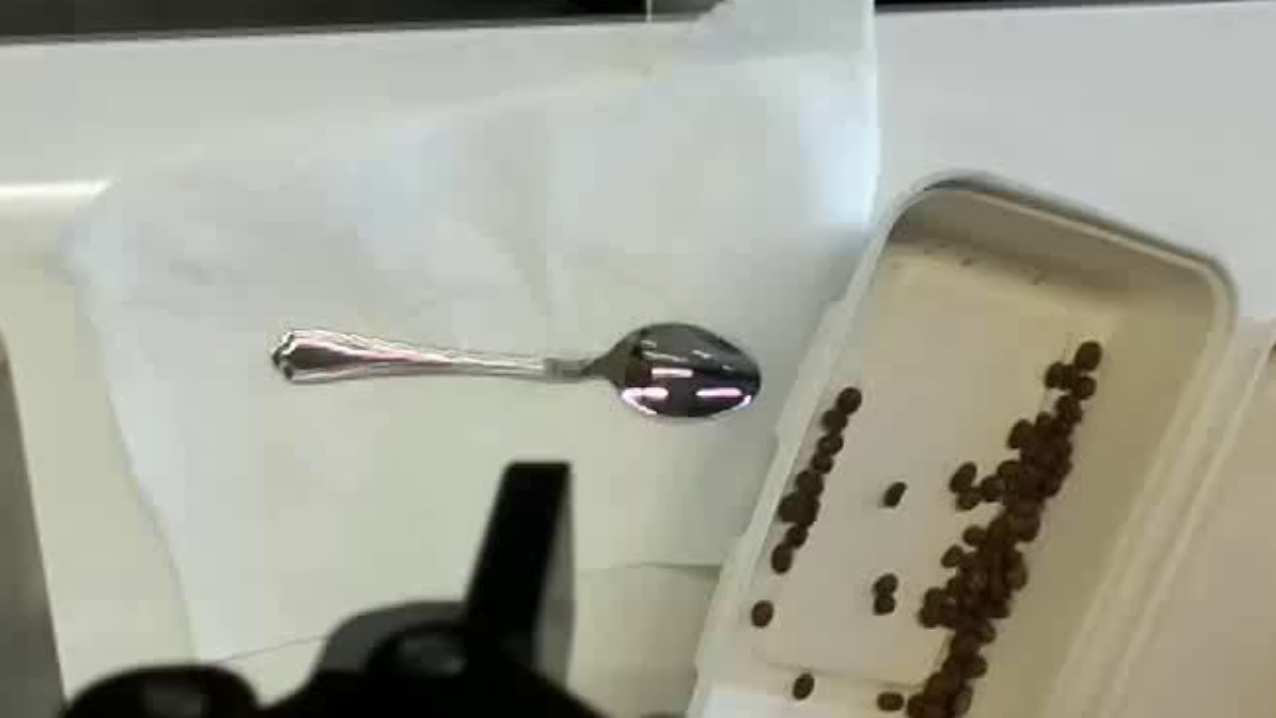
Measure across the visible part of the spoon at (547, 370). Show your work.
True span: about 17.0 cm
Edges: (280, 370), (759, 370)
Span in pixels = 759 - 280 = 479 px
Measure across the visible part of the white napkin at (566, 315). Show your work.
True span: about 27.9 cm
Edges: (138, 478), (871, 200)
Span in pixels = sqrt((871 - 138)^2 + (478 - 200)^2) = 784 px
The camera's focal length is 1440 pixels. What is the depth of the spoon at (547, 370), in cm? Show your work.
Depth = focal length * true span / span in pixels = 1440 * 17.0 / 479 = 51.1 cm
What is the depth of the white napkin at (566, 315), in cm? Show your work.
Depth = focal length * true span / span in pixels = 1440 * 27.9 / 784 = 51.2 cm
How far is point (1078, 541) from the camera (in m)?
0.549
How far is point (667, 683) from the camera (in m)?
0.561
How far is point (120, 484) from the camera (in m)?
0.512
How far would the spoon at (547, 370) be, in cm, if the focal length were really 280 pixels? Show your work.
Depth = focal length * true span / span in pixels = 280 * 17.0 / 479 = 9.9 cm
